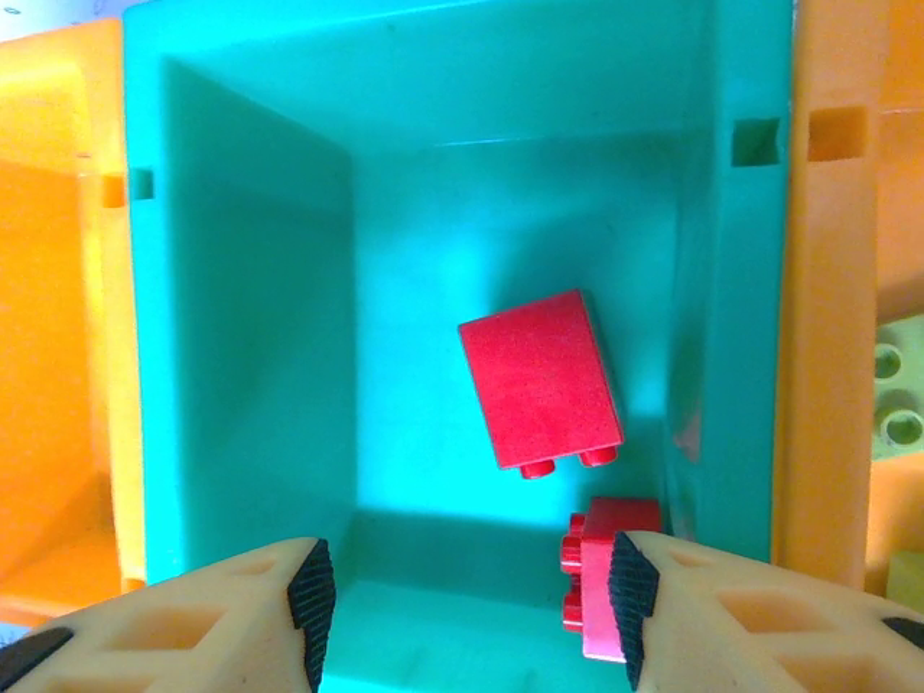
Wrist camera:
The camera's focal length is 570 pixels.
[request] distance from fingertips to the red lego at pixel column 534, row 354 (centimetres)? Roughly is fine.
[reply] around 6 centimetres
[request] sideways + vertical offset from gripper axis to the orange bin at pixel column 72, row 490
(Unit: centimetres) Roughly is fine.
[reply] 15 centimetres left and 7 centimetres down
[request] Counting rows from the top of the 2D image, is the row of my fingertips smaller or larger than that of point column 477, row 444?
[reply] larger
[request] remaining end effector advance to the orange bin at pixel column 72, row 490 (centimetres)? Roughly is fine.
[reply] around 10 centimetres
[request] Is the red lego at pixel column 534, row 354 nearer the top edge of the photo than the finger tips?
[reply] yes
